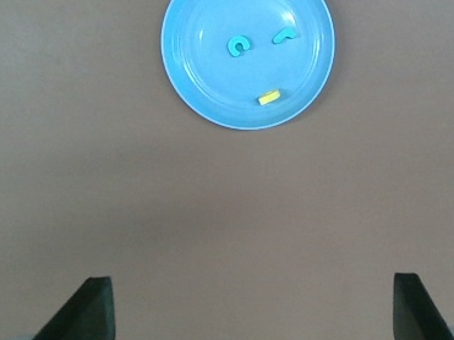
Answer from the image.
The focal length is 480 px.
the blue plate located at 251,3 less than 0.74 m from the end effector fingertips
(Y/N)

Y

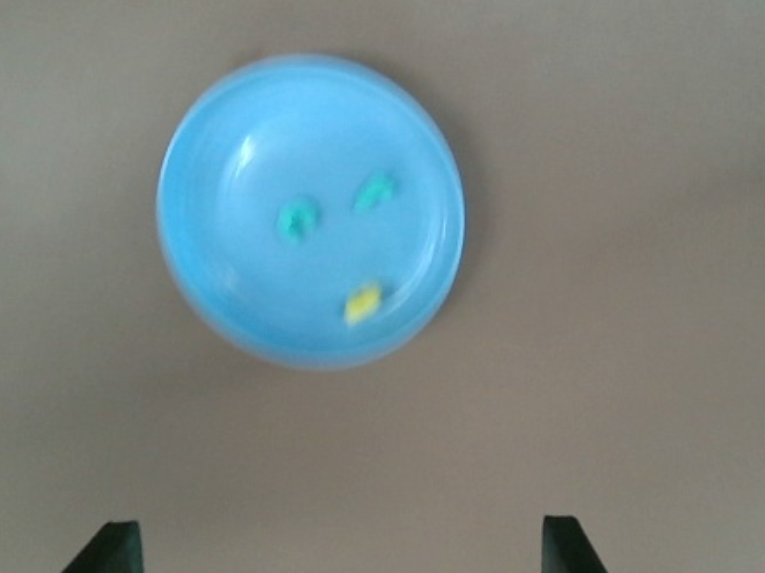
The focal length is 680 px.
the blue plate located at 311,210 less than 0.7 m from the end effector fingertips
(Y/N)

Y

